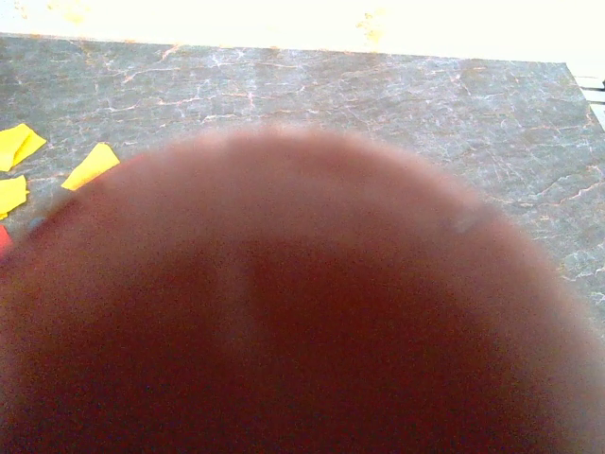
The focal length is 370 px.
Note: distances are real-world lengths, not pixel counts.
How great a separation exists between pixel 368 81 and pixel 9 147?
1.402 ft

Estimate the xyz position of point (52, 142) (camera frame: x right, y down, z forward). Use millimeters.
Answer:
(-287, -92, 414)

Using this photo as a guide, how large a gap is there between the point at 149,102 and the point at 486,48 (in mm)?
454

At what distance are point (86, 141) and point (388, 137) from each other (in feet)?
1.125

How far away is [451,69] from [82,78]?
0.490 metres

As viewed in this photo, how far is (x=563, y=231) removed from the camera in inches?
13.96

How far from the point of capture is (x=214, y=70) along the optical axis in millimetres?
491

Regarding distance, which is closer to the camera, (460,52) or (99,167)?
(99,167)

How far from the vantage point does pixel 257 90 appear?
1.538ft

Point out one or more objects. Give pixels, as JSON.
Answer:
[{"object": "blurred brown mass", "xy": [302, 312]}]

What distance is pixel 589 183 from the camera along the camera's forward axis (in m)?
0.388

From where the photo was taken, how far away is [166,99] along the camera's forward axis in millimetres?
456

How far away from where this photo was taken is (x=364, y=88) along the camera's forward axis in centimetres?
47.2

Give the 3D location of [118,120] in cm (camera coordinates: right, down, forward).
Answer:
(-22.3, -12.2, 43.5)

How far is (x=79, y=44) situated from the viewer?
0.522 m

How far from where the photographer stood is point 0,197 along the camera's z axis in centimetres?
36.6

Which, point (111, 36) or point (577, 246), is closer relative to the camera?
point (577, 246)
